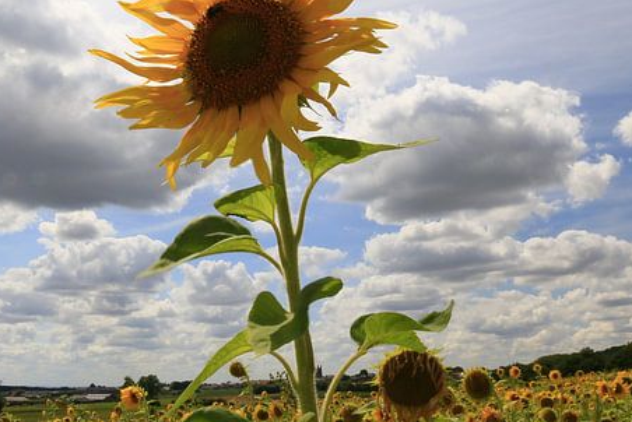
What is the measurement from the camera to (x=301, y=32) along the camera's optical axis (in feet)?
5.87

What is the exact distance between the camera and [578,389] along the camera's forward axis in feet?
34.3

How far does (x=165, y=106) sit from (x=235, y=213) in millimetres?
383

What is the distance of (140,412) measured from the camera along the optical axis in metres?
6.47

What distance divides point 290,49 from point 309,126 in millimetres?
241

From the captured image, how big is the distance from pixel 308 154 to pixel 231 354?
45 cm

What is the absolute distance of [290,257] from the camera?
1555 mm

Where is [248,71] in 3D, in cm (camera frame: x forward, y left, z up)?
(174, 16, 32)

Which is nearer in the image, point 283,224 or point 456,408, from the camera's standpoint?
point 283,224

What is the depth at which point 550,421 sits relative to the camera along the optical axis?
745cm

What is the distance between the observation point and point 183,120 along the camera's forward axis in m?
1.83

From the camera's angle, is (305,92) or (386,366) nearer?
(305,92)

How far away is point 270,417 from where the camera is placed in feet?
24.1

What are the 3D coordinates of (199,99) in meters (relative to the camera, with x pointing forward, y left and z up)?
(1.83, 0.29, 0.27)

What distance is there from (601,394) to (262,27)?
924 cm

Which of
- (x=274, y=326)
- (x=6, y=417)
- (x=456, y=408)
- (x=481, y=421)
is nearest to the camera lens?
(x=274, y=326)

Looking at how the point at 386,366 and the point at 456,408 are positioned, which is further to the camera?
the point at 456,408

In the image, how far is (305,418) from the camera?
142 cm

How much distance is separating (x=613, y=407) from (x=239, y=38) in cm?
924

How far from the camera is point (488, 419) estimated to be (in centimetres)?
492

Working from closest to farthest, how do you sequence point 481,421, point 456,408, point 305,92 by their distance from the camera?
point 305,92
point 481,421
point 456,408

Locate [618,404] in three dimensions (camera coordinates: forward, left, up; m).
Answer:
(9.70, -3.64, -2.35)

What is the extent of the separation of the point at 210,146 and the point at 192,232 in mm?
359
